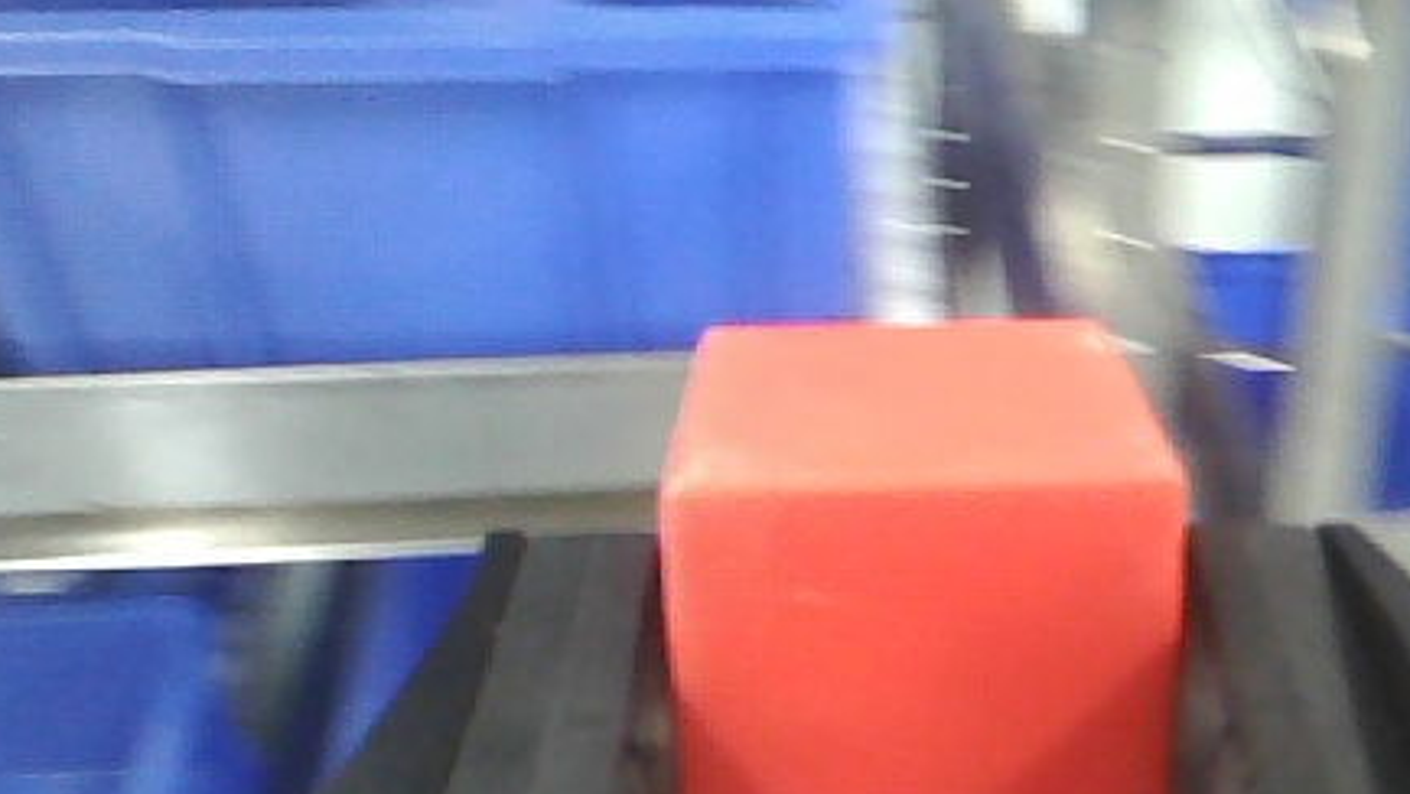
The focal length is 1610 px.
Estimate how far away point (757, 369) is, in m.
0.118
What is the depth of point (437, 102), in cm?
57.7
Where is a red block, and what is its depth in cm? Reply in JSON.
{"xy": [923, 525], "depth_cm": 10.2}
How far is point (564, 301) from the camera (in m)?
0.635
